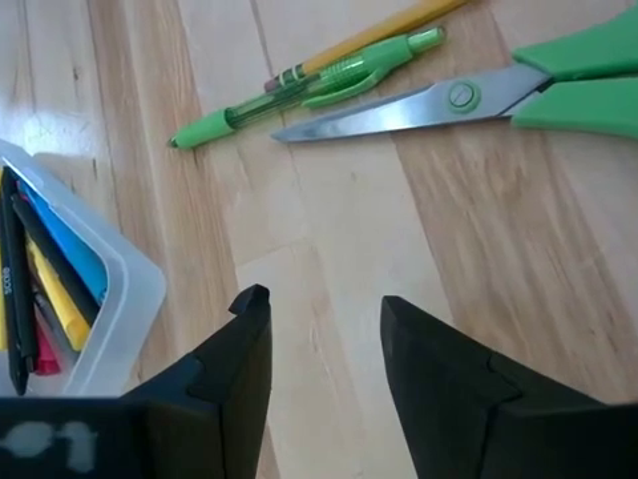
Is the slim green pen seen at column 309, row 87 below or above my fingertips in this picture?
above
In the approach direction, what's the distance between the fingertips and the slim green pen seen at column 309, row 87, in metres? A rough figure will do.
0.09 metres
